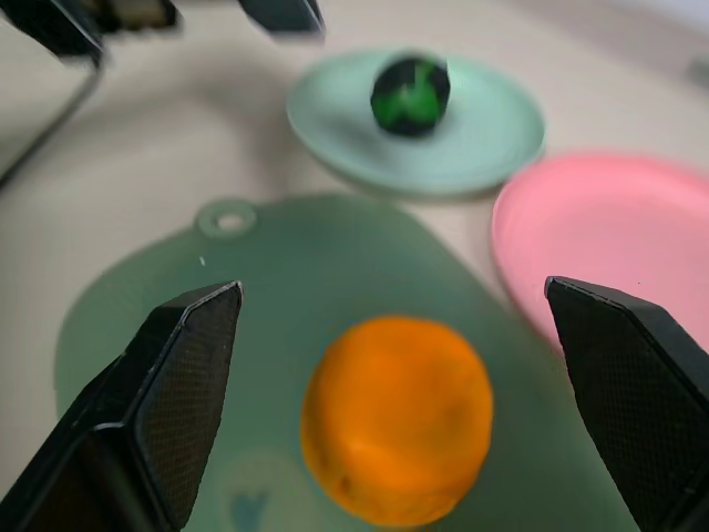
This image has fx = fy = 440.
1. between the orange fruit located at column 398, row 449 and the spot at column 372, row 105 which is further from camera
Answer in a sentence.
Of the orange fruit located at column 398, row 449 and the spot at column 372, row 105, the one sitting further away is the spot at column 372, row 105.
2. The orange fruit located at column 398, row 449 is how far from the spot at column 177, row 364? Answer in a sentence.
The straight-line distance between the spot at column 177, row 364 and the orange fruit located at column 398, row 449 is 0.091 m.
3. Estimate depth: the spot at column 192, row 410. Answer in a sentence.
The estimated depth of the spot at column 192, row 410 from the camera is 0.072 m.
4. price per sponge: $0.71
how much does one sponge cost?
one sponge costs $0.71.
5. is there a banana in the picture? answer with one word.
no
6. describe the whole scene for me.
the view looks down past two dark gripper jaws at a pale tabletop, where a round orange object rests on a green mat. behind it are a pale green plate holding a small black and green ball-like object, and a pink plate off to the right. some dark equipment and a cable show at the top left.
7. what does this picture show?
a gripper's two black jaws are open over a table with a round orange object on a green mat and a couple of plates nearby.
